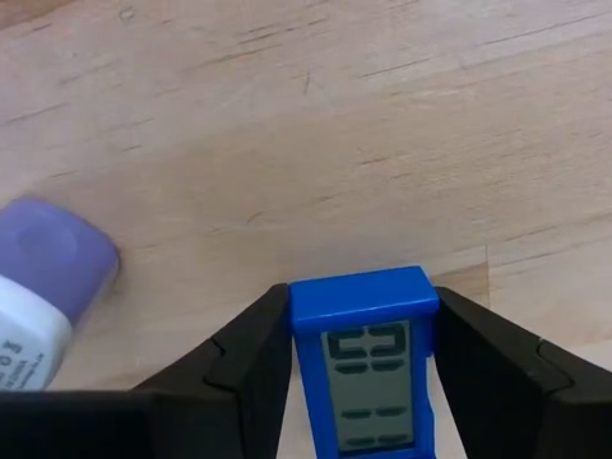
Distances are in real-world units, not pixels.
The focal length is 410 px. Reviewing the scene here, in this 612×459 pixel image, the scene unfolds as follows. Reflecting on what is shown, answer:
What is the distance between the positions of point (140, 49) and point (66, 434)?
0.237 feet

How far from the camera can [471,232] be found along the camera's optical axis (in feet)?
0.348

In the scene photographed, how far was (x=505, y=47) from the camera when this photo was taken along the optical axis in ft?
0.283

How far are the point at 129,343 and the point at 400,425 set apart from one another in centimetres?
7.7

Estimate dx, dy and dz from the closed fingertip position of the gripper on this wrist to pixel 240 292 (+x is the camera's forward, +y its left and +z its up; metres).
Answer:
(0.001, 0.031, 0.003)

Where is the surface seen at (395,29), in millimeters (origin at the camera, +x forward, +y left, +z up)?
(84, -18, 41)

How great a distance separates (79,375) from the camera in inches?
4.71

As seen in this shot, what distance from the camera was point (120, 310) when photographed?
0.111 m

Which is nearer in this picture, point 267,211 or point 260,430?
point 260,430

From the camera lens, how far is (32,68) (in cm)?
8.3

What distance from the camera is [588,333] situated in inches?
4.87

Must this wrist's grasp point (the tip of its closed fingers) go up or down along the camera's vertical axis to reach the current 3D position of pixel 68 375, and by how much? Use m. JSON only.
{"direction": "down", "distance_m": 0.022}

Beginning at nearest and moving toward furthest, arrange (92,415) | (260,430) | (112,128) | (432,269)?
1. (92,415)
2. (260,430)
3. (112,128)
4. (432,269)

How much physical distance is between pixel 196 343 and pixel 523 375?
86mm

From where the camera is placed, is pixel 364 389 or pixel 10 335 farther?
pixel 364 389

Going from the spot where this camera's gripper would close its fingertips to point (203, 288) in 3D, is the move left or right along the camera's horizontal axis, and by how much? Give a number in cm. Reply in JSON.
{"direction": "left", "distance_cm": 4.1}

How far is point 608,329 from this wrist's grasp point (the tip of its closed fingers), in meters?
0.082

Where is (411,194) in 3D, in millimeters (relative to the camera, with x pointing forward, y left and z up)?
(100, -26, 9)

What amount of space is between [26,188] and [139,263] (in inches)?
1.17

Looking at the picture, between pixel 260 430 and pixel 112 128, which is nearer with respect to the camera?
pixel 260 430

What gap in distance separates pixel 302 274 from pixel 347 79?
0.049 m

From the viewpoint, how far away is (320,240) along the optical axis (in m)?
0.105

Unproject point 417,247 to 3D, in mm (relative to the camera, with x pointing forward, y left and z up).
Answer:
(107, -29, -5)

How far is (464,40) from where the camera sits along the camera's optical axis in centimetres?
8.5

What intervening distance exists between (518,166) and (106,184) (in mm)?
97

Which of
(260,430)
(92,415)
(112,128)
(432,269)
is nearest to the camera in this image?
(92,415)

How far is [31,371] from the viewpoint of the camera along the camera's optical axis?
0.233 feet
